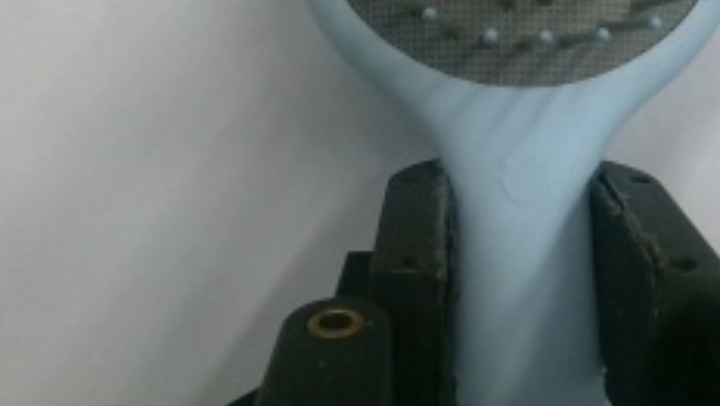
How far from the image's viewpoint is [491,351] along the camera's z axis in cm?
8.5

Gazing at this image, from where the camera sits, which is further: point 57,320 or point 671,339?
point 57,320

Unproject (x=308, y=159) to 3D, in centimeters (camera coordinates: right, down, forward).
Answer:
(-1.0, -0.9, 13.6)

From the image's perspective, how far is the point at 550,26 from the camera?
3.28 inches

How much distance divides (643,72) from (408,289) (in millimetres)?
43

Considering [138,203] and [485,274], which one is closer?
[485,274]

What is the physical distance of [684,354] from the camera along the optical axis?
0.068 metres

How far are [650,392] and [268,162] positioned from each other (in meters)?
0.088

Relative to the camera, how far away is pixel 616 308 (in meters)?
0.079

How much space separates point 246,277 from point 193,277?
1.0 cm

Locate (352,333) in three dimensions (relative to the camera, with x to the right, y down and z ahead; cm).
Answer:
(0.0, 1.3, 7.0)

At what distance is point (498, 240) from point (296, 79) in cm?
6.8

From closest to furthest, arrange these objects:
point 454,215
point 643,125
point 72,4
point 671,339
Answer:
point 671,339, point 454,215, point 643,125, point 72,4

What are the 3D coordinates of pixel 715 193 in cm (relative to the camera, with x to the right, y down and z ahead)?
(6.9, -0.2, 12.3)

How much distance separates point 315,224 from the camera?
0.134 metres

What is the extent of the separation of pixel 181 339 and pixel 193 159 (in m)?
0.035

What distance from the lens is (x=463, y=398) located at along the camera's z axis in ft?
0.279

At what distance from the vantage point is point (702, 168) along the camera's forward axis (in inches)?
4.91

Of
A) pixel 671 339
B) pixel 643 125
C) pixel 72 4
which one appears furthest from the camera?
pixel 72 4

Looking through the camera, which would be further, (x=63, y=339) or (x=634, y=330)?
(x=63, y=339)

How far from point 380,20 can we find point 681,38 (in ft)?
0.132

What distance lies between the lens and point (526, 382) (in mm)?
83

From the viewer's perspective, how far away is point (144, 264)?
0.137m
